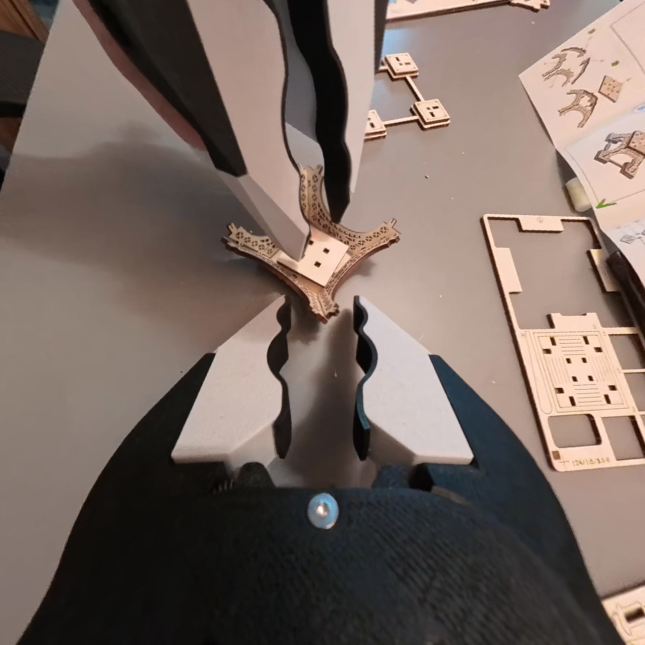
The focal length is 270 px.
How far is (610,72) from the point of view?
0.213 meters

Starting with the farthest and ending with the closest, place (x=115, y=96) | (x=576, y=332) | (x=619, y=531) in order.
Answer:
(x=115, y=96) > (x=576, y=332) > (x=619, y=531)

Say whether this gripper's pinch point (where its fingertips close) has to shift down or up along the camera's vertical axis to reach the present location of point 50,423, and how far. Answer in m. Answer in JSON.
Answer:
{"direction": "down", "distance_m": 0.063}

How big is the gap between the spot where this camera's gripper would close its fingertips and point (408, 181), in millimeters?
121

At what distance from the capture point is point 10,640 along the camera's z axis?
10.5 centimetres

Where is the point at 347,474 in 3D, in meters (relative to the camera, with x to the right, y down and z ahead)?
(0.012, 0.077, 0.136)

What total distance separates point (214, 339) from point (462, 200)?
199 mm

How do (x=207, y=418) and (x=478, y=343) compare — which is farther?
(x=478, y=343)

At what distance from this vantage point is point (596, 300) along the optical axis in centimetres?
18.5

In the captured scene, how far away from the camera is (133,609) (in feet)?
0.128

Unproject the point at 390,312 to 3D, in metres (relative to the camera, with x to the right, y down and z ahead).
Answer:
(0.042, -0.006, 0.167)

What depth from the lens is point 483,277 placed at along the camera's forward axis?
0.596 feet

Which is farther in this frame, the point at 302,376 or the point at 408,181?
the point at 408,181

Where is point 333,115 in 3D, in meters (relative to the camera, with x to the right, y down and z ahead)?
(0.005, -0.085, 0.111)

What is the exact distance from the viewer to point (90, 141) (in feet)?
0.594

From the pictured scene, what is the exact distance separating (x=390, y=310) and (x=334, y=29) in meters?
0.124

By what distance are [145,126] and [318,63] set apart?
160 mm

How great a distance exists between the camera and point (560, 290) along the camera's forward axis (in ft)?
0.607

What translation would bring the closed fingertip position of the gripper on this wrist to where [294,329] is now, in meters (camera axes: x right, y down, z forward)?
(-0.016, 0.019, 0.004)

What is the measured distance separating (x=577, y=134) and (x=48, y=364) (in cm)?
39.7

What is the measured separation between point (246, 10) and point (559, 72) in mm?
312

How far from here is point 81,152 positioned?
0.178m

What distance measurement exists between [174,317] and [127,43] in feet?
0.381

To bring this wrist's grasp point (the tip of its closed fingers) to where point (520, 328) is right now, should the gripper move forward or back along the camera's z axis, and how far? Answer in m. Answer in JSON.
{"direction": "forward", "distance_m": 0.020}

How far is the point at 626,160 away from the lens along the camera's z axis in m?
0.193

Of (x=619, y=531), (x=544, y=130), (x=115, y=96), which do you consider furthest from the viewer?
(x=544, y=130)

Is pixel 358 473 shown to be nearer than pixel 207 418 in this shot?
No
